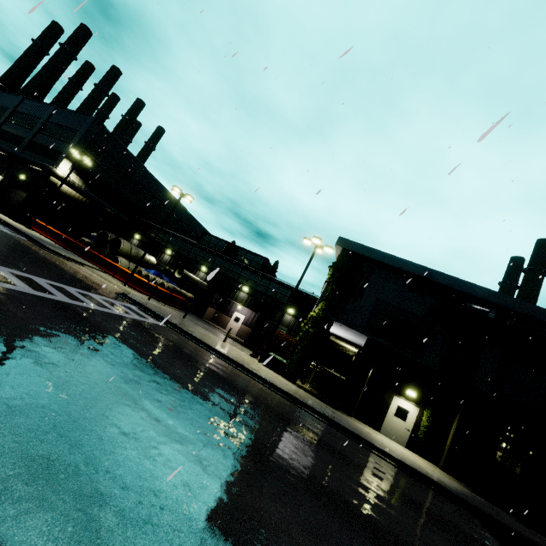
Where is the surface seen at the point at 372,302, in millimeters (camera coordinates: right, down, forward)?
(6885, 2095, 19150)

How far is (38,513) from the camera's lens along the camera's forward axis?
2709mm

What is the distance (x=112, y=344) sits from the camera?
847 centimetres

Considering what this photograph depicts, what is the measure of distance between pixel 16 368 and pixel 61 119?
141ft

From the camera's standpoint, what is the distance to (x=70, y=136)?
33210 mm

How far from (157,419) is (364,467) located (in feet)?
25.4

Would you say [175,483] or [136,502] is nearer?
[136,502]

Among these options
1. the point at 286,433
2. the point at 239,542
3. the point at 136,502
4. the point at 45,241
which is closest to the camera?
the point at 136,502

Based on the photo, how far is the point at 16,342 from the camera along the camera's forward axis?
5.69m

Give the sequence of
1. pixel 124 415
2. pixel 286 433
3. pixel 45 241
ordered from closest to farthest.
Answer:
pixel 124 415 < pixel 286 433 < pixel 45 241

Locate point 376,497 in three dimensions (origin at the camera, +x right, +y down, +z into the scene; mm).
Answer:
(2816, 6139, 7497)

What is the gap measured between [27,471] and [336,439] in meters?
10.8

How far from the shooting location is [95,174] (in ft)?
116

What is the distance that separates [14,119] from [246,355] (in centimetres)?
4676

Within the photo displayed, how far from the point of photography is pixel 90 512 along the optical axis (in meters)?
2.99

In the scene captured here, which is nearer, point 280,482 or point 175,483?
point 175,483

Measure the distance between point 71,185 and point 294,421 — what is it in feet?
119

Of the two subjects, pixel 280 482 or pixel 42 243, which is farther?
pixel 42 243

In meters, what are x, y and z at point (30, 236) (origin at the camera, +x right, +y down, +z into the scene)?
(-19.87, -2.95, 22.41)

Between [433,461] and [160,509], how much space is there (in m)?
17.8

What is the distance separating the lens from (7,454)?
3.15 meters

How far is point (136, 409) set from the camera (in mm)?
5550

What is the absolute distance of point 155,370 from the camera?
825 centimetres
